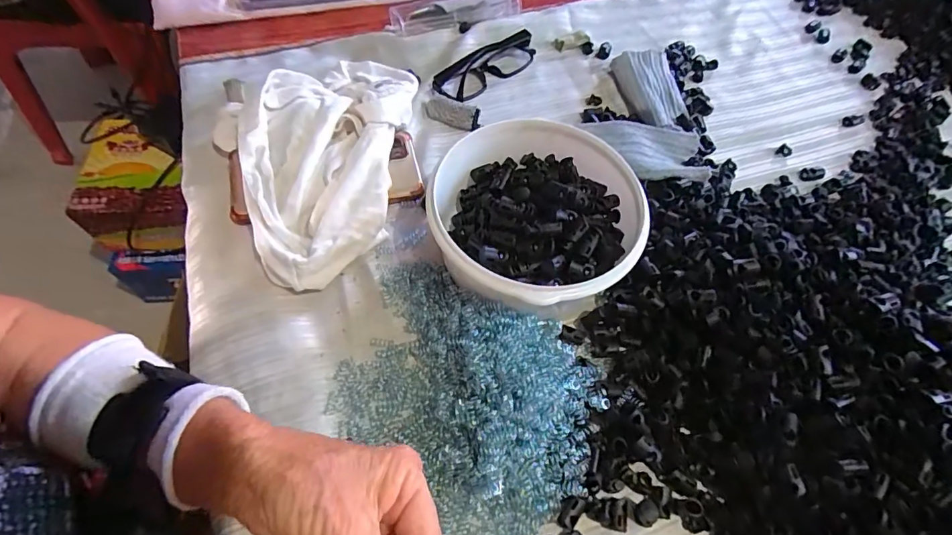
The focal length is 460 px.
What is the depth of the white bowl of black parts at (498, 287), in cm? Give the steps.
Opposite edges: (426, 219), (650, 219)
Physical size ≈ 18.2 cm
Size in pixels = 650 − 426 = 224 px
Distance = focal length × physical size / size in pixels = 460 × 18.2 / 224 = 37.4 cm
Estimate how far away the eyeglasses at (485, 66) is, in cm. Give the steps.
Opposite edges: (434, 91), (531, 35)
Physical size ≈ 12.8 cm
Size in pixels = √((531 − 434)² + (91 − 35)²) = 112 px
Distance = focal length × physical size / size in pixels = 460 × 12.8 / 112 = 52.6 cm
